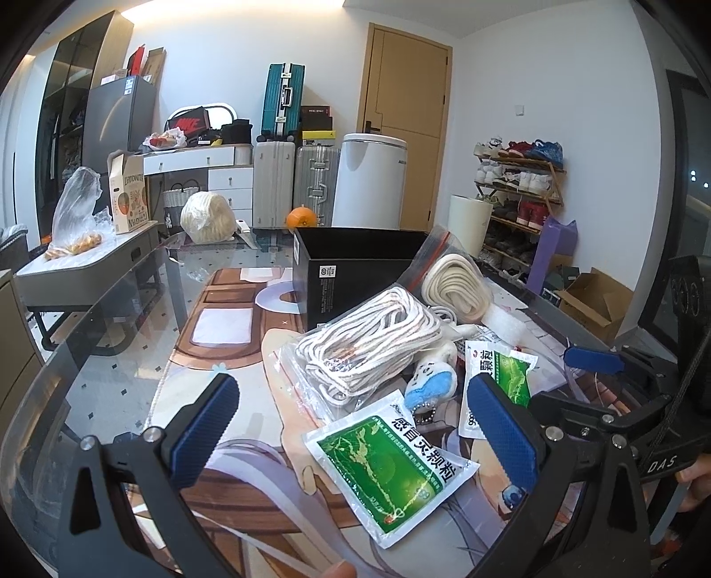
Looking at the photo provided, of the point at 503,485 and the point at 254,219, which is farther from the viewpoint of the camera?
the point at 254,219

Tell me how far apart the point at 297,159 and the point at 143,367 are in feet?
6.30

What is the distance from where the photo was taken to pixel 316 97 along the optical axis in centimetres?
191.6

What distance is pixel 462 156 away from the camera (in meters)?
2.18

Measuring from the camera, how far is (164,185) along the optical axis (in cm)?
181.3

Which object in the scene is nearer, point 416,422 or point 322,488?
point 322,488

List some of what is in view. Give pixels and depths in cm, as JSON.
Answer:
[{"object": "open black cardboard box", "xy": [351, 262], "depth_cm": 21.5}, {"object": "small white-and-blue plush toy", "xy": [433, 383], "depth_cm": 15.2}]

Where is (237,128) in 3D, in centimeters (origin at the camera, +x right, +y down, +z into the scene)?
(-84.3, -121.5, 158.2)

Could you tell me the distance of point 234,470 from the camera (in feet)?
0.38

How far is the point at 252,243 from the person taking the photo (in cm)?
48.5

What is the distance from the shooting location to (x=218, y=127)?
1.74m

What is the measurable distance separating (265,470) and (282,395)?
0.06m

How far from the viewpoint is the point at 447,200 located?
2494 millimetres

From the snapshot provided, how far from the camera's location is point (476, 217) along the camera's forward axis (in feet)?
1.42

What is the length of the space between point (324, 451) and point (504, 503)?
0.11 m

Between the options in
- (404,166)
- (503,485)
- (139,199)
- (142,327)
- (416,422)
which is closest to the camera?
(503,485)

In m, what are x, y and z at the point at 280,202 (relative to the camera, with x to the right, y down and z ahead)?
(-0.541, -0.689, 1.880)

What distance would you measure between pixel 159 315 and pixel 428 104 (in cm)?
286.5
